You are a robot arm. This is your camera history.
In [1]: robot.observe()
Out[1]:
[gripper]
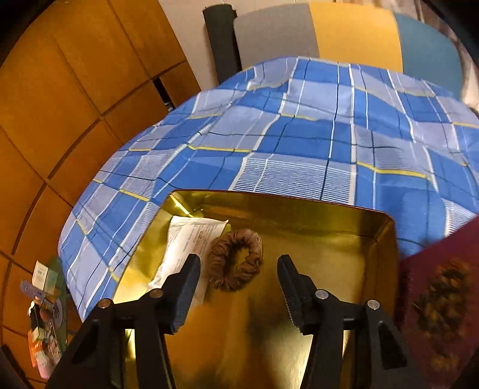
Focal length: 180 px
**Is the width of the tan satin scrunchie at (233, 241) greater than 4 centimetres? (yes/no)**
yes

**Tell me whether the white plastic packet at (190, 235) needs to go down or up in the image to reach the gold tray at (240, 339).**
down

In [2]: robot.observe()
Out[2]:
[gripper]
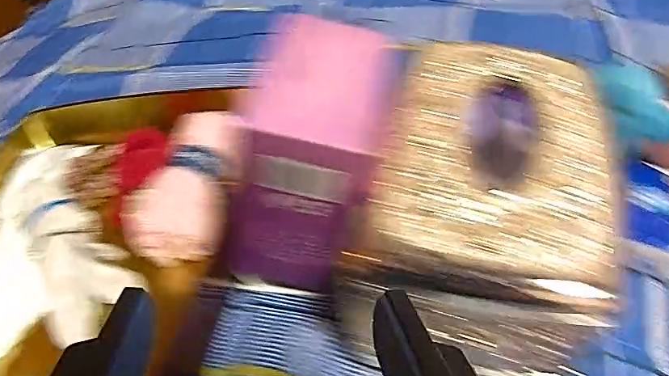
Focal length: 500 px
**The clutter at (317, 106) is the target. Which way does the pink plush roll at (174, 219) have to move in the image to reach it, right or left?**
right

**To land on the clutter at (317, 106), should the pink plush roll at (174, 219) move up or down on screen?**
up

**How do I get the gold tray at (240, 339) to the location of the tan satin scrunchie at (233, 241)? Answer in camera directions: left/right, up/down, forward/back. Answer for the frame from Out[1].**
left: 1 centimetre, up: 10 centimetres, forward: 5 centimetres

